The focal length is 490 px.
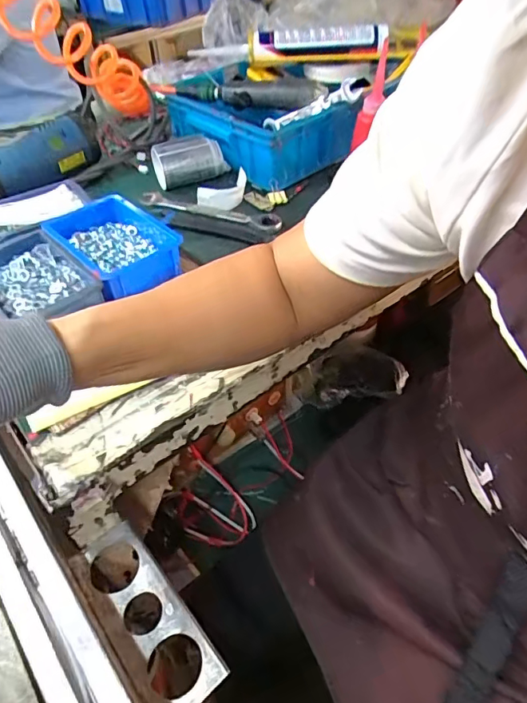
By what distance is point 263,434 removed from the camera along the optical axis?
88.9 centimetres

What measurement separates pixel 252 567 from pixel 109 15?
211.8cm

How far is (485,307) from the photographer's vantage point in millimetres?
269

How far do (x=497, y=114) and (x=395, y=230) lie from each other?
0.085 m

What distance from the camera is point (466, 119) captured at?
0.719 feet

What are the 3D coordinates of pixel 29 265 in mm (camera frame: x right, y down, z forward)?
(-248, -91, 516)

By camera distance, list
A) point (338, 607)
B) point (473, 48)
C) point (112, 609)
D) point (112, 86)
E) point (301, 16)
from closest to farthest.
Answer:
1. point (473, 48)
2. point (112, 609)
3. point (338, 607)
4. point (112, 86)
5. point (301, 16)

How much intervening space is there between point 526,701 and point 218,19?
1040mm

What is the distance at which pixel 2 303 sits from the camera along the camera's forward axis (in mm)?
473

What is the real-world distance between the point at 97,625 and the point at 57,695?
2.63 inches

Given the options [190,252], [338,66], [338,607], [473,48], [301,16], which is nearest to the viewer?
[473,48]

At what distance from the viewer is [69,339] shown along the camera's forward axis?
26.1cm

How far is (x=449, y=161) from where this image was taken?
0.235 m

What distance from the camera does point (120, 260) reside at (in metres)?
0.531

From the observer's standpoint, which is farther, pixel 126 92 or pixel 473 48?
pixel 126 92

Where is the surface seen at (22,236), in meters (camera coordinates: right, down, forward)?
(-0.265, -0.127, 0.535)

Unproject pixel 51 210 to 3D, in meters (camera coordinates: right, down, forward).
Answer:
(-0.251, -0.167, 0.576)

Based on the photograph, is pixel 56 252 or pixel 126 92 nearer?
pixel 56 252

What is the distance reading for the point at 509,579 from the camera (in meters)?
0.369

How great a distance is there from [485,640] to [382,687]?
4.49 inches

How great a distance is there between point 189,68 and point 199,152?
31.4 cm

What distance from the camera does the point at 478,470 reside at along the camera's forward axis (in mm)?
313

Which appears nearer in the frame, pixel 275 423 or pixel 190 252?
pixel 190 252
